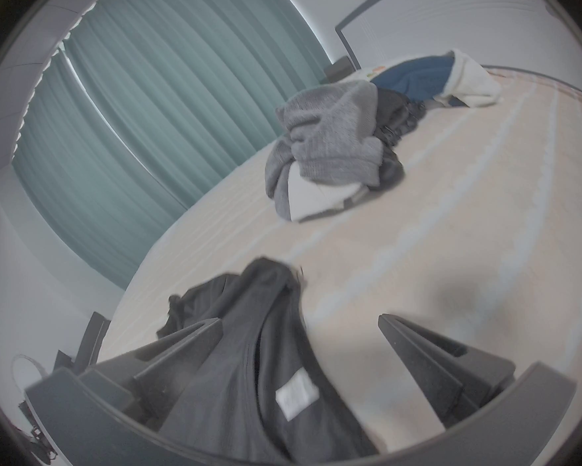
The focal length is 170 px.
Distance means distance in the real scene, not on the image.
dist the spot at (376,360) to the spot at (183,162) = 1.6 metres
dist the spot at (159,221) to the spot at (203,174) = 0.7 metres
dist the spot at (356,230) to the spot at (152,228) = 1.9 metres
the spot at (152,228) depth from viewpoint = 1.4 metres
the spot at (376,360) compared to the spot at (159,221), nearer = the spot at (376,360)
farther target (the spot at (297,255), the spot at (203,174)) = the spot at (203,174)
